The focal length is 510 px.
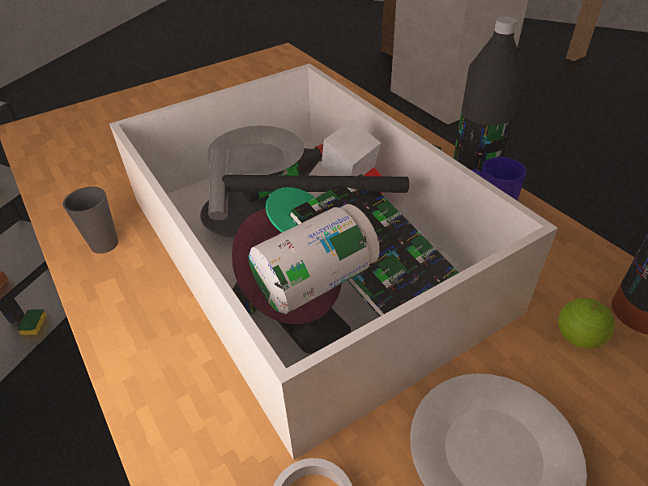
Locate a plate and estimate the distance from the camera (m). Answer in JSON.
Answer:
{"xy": [259, 150], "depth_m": 0.890}

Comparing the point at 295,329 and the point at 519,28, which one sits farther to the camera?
the point at 519,28

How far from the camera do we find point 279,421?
0.589 meters

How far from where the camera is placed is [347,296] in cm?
79.4

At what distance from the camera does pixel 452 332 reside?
2.143 feet

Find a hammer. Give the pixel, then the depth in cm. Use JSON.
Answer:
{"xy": [283, 181], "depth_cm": 75.8}

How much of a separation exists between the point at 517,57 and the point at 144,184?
613 millimetres

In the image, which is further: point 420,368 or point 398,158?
point 398,158

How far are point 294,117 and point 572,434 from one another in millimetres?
755

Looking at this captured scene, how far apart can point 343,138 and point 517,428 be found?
48.4 cm

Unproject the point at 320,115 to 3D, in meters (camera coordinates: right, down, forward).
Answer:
(-0.007, -0.260, 1.043)

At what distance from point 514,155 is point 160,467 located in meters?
2.195

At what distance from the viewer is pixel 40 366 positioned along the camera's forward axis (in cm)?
162.3

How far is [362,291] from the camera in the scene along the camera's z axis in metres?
0.675

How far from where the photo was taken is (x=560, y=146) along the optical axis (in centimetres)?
244.2

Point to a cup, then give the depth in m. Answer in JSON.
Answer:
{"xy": [92, 219], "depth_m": 0.825}

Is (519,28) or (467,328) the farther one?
(519,28)

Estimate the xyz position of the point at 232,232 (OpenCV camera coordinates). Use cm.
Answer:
(-16.2, -1.8, 90.3)

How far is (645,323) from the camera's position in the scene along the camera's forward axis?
718 millimetres

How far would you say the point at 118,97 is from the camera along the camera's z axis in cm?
130.3

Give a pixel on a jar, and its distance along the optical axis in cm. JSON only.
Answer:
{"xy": [313, 257], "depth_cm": 59.1}
